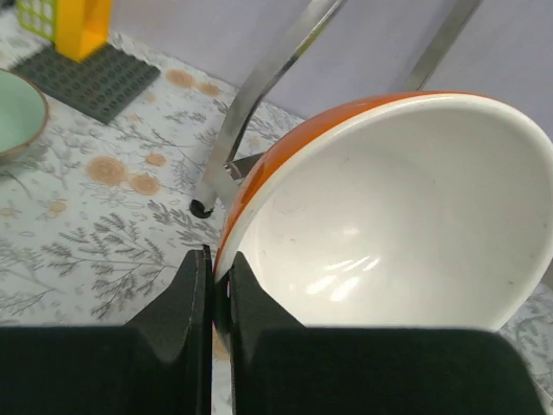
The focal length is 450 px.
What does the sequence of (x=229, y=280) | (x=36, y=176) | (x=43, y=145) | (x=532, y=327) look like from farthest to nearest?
(x=532, y=327)
(x=43, y=145)
(x=36, y=176)
(x=229, y=280)

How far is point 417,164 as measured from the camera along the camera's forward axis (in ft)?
0.528

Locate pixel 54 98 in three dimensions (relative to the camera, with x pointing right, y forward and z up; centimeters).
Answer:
(-25.4, 48.7, 12.5)

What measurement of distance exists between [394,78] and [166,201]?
0.314 m

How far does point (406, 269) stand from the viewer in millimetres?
182

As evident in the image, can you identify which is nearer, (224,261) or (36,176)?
(224,261)

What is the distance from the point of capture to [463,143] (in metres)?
0.148

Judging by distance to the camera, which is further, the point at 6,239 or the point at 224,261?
the point at 6,239

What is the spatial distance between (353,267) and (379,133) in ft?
0.186

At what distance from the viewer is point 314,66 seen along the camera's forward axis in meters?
0.578

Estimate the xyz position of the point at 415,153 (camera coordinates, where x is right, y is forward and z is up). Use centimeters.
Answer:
(4.6, 15.7, 1.8)

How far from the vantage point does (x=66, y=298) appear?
343 mm

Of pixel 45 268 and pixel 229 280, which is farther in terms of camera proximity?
pixel 45 268

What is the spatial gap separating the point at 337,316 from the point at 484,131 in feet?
0.275

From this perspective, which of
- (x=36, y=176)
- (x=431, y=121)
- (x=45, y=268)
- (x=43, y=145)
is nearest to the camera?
(x=431, y=121)

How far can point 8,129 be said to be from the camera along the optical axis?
1.297ft

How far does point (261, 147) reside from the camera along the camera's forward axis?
0.560 meters

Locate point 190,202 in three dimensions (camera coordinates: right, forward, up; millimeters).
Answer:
(-89, 456, 5)

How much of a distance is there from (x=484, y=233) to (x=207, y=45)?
19.89 inches

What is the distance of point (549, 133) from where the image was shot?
576 millimetres

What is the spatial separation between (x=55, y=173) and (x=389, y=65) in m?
0.397

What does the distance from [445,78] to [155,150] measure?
35.3cm

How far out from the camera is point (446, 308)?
0.179 metres
